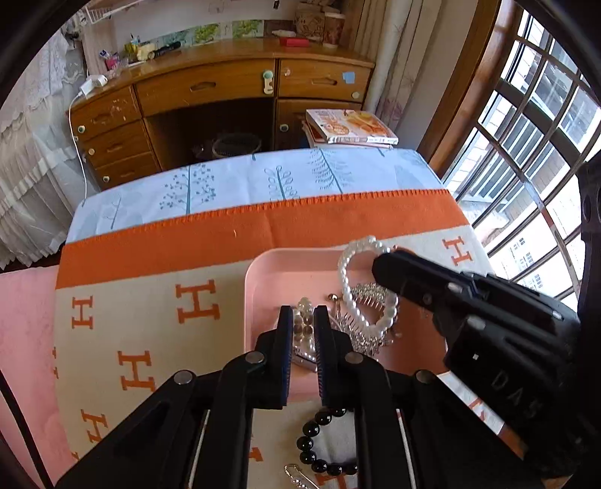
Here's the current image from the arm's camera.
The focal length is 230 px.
Prompt: What's the distance to the point at <379, 205> from the camera position?
Response: 30.7 centimetres

Prompt: Compare the depth of the point at <283, 260> and the point at <122, 164>. Which is farther?
Response: the point at <122, 164>

Prompt: What is the depth value of the point at <288, 269>?
Response: 23.6 centimetres

Prompt: What is the distance between the camera and the point at <403, 365>?
Response: 20.3 centimetres

